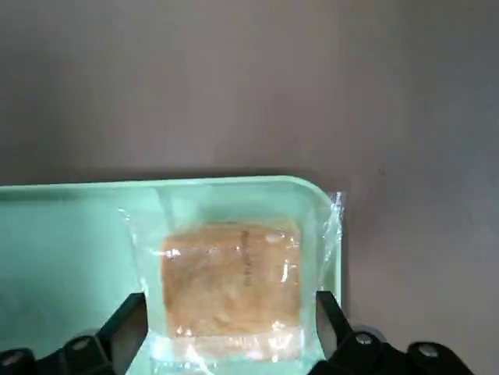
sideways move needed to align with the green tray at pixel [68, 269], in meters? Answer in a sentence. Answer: Measured sideways from the fingers, the position of the green tray at pixel [68, 269] is 0.122 m to the left.
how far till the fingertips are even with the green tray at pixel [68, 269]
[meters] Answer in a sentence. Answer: Counting only the direction the gripper points, the green tray at pixel [68, 269] is ahead of the jaw tips by 0.058 m.
